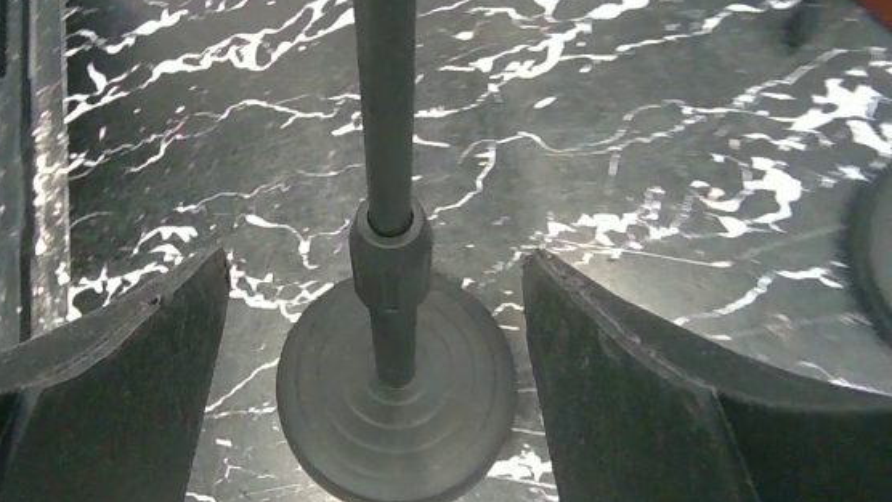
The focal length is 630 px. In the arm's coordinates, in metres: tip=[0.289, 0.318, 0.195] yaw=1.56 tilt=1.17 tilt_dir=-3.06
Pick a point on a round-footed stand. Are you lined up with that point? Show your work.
Round-footed stand: at (395, 451)
Where the gripper would land if it went straight down: (400, 284)
Offset right in the picture: about -0.024 m
Offset up in the picture: about -0.057 m
Picture right, in the arm's axes = (cos(yaw), sin(yaw)) = (cos(1.56), sin(1.56)) = (0.011, 1.000)
Picture up, in the arm's axes = (-sin(yaw), cos(yaw)) = (-1.000, 0.011)
Move = offset right * picture right + offset up * picture up = -0.024 * (0.011, 1.000) + (-0.057) * (-1.000, 0.011) = (0.057, -0.025) m
Goal = tip + move = (0.289, 0.318) + (0.057, -0.025) = (0.346, 0.293) m
Distance to move = sqrt(0.057^2 + (-0.025)^2) = 0.062 m
Lined up (within 0.02 m)? 0.062 >= 0.02, so no
